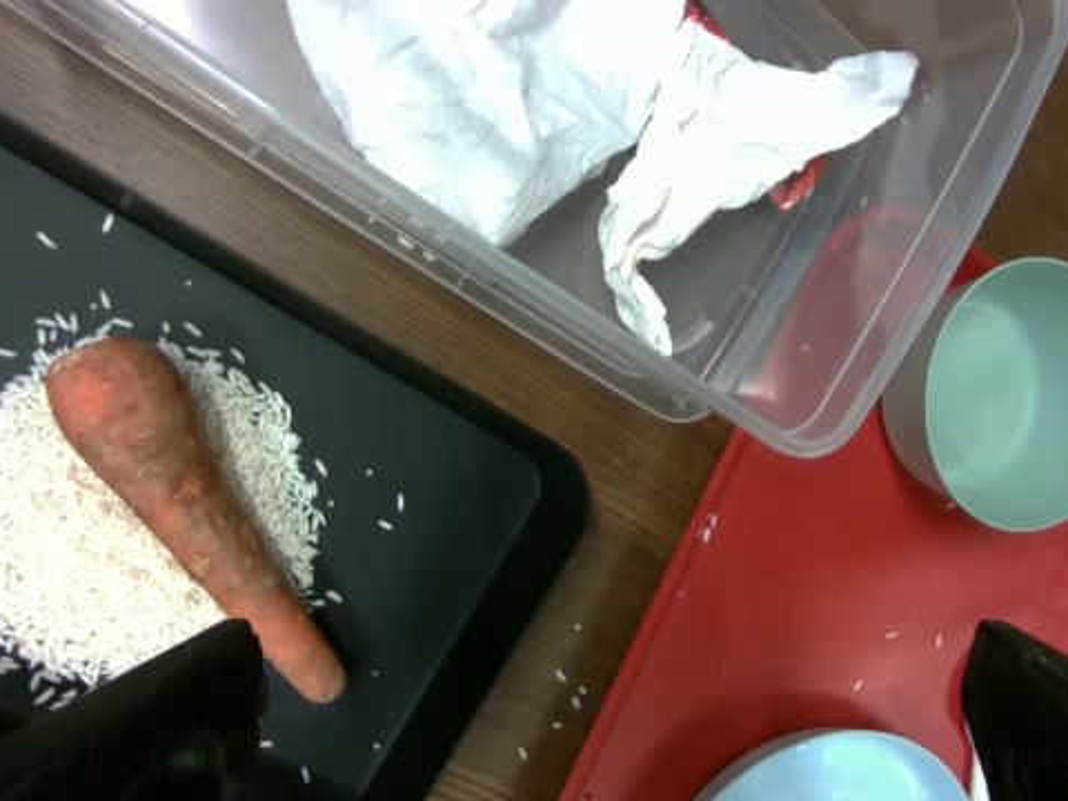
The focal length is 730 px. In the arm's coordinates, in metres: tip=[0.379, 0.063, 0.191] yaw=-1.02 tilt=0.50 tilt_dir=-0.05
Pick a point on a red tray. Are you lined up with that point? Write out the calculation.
Red tray: pixel (833, 581)
Going straight down, the gripper lands at: (466, 463)
Error right in the picture ≈ 0.171 m
Error up in the picture ≈ -0.062 m
Picture right, in the arm's axes = (cos(yaw), sin(yaw)) = (cos(-1.02), sin(-1.02)) = (0.523, -0.852)
Picture up, in the arm's axes = (-sin(yaw), cos(yaw)) = (0.852, 0.523)
Move = error right · picture right + error up · picture up = 0.171 · (0.523, -0.852) + (-0.062) · (0.852, 0.523) = (0.037, -0.178) m
Goal = tip + move = (0.379, 0.063) + (0.037, -0.178) = (0.416, -0.115) m
Length of the move = √(0.037² + (-0.178)²) = 0.182 m
Lined up (within 0.02 m)? 0.182 ≥ 0.02, so no
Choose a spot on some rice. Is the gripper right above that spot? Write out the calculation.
Rice: pixel (81, 597)
Going straight down, the gripper lands at: (466, 463)
Error right in the picture ≈ -0.132 m
Error up in the picture ≈ -0.042 m
Picture right, in the arm's axes = (cos(yaw), sin(yaw)) = (cos(-1.02), sin(-1.02)) = (0.523, -0.852)
Picture up, in the arm's axes = (-sin(yaw), cos(yaw)) = (0.852, 0.523)
Move = error right · picture right + error up · picture up = -0.132 · (0.523, -0.852) + (-0.042) · (0.852, 0.523) = (-0.105, 0.090) m
Goal = tip + move = (0.379, 0.063) + (-0.105, 0.090) = (0.274, 0.153) m
Length of the move = √((-0.105)² + 0.090²) = 0.138 m
Lined up (within 0.02 m)? 0.138 ≥ 0.02, so no
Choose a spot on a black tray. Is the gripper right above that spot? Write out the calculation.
Black tray: pixel (443, 579)
Going straight down, the gripper lands at: (466, 463)
Error right in the picture ≈ -0.009 m
Error up in the picture ≈ -0.046 m
Picture right, in the arm's axes = (cos(yaw), sin(yaw)) = (cos(-1.02), sin(-1.02)) = (0.523, -0.852)
Picture up, in the arm's axes = (-sin(yaw), cos(yaw)) = (0.852, 0.523)
Move = error right · picture right + error up · picture up = -0.009 · (0.523, -0.852) + (-0.046) · (0.852, 0.523) = (-0.044, -0.016) m
Goal = tip + move = (0.379, 0.063) + (-0.044, -0.016) = (0.335, 0.047) m
Length of the move = √((-0.044)² + (-0.016)²) = 0.047 m
Lined up (within 0.02 m)? 0.047 ≥ 0.02, so no
